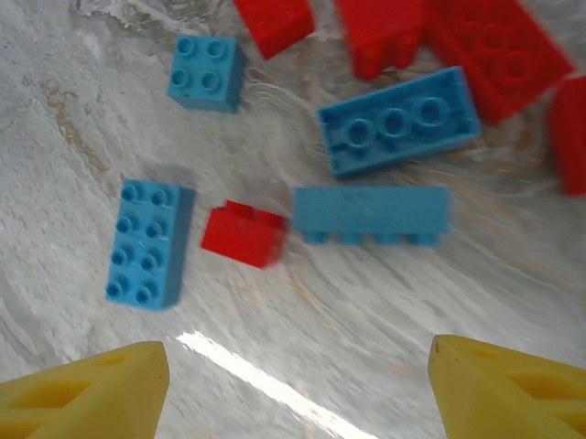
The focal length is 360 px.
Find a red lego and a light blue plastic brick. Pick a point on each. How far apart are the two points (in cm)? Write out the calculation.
Red lego: pixel (243, 233), depth ≈ 15.8 cm
Light blue plastic brick: pixel (424, 116), depth ≈ 15.8 cm
Gap across the image ≈ 9.6 cm
Depth gap = 15.8 − 15.8 = 0.0 cm
Distance = √(gap across the image² + depth gap²) = √(9.6² + 0.0²) = 9.6 cm
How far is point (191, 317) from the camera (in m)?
0.193
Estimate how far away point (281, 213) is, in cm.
18.7
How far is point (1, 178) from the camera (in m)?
0.217
